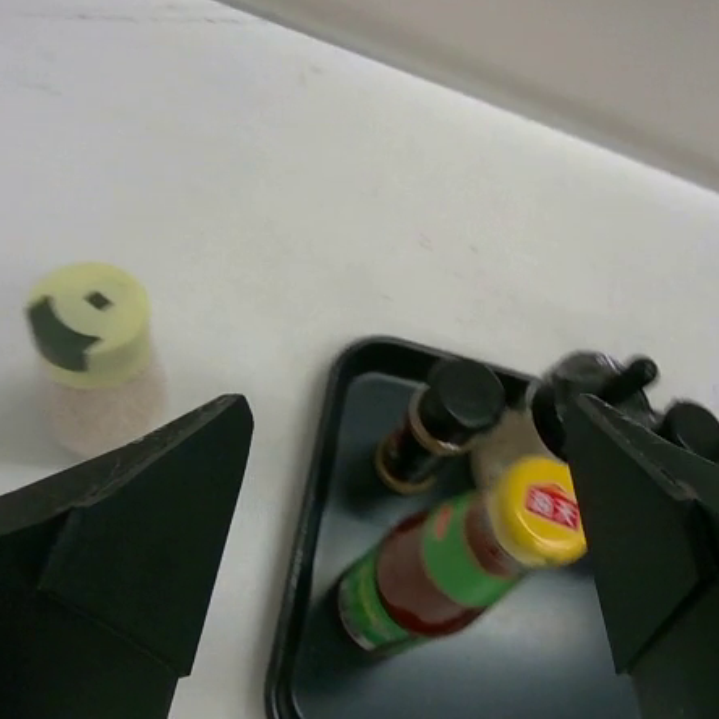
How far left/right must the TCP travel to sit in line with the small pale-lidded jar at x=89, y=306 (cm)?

left by 13.7

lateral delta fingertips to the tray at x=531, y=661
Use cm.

right by 6.6

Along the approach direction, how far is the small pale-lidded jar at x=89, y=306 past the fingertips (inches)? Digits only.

3.8

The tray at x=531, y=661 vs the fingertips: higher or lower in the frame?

lower

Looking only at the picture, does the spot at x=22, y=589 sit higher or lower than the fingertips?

lower

